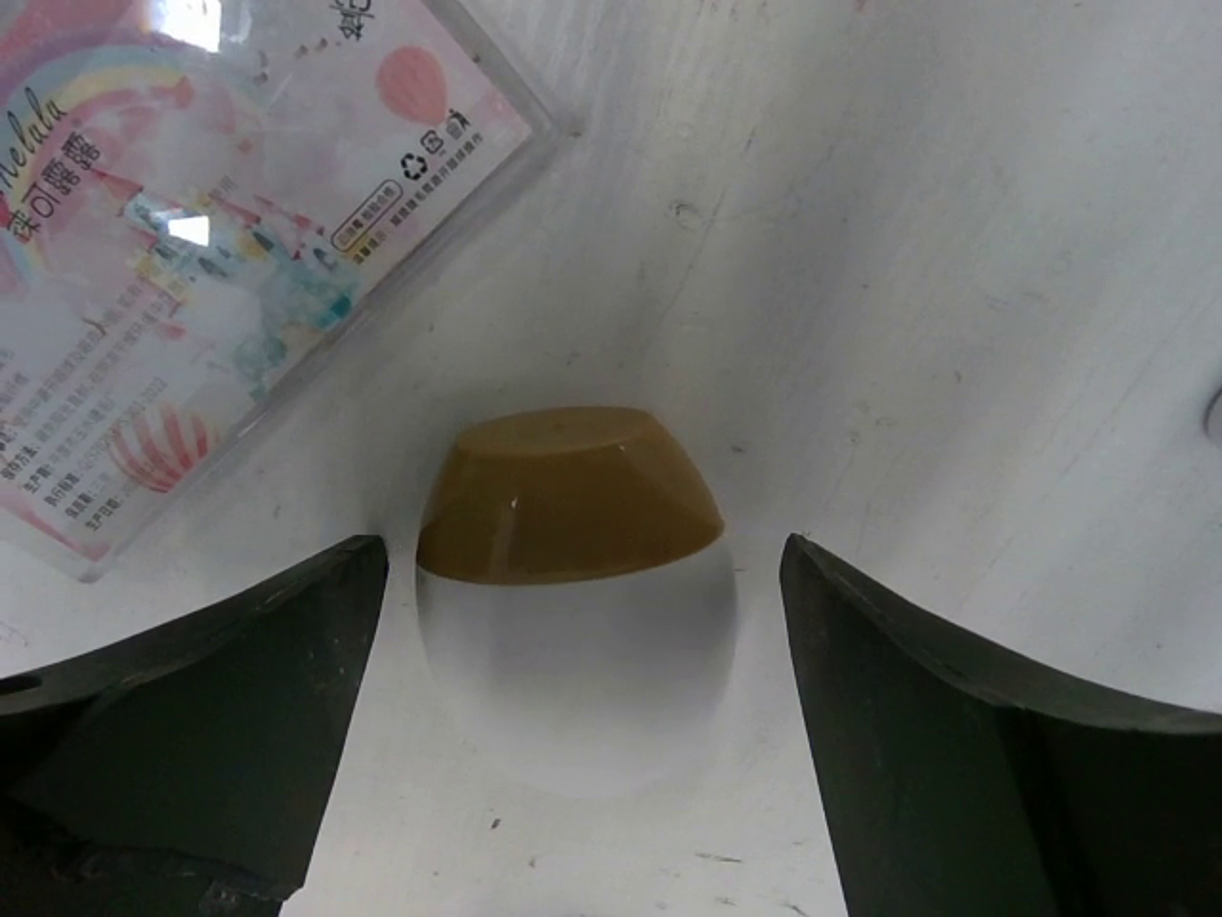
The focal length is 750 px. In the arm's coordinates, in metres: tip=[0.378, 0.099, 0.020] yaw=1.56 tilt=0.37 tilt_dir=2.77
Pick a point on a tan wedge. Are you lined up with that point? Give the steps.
Tan wedge: pixel (569, 520)
Where the gripper would land: (580, 552)
Offset right in the image ≈ -0.003 m
Offset up in the image ≈ 0.020 m
Image right, in the arm's axes = (cos(yaw), sin(yaw)) = (cos(1.56), sin(1.56)) = (0.011, 1.000)
Image up, in the arm's axes = (-sin(yaw), cos(yaw)) = (-1.000, 0.011)
Move = offset right · image right + offset up · image up = -0.003 · (0.011, 1.000) + 0.020 · (-1.000, 0.011) = (-0.020, -0.003) m
Target = tip + move = (0.378, 0.099) + (-0.020, -0.003) = (0.358, 0.096) m
Length of the move = √((-0.020)² + (-0.003)²) = 0.02022 m
Lined up (within 0.02 m)? 0.02022 ≥ 0.02, so no
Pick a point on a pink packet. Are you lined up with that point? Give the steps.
Pink packet: pixel (209, 325)
Where the gripper would land: (580, 552)
Offset right in the image ≈ -0.056 m
Offset up in the image ≈ 0.051 m
Image right, in the arm's axes = (cos(yaw), sin(yaw)) = (cos(1.56), sin(1.56)) = (0.011, 1.000)
Image up, in the arm's axes = (-sin(yaw), cos(yaw)) = (-1.000, 0.011)
Move = offset right · image right + offset up · image up = -0.056 · (0.011, 1.000) + 0.051 · (-1.000, 0.011) = (-0.052, -0.055) m
Target = tip + move = (0.378, 0.099) + (-0.052, -0.055) = (0.326, 0.044) m
Length of the move = √((-0.052)² + (-0.055)²) = 0.076 m
Lined up (within 0.02 m)? 0.076 ≥ 0.02, so no
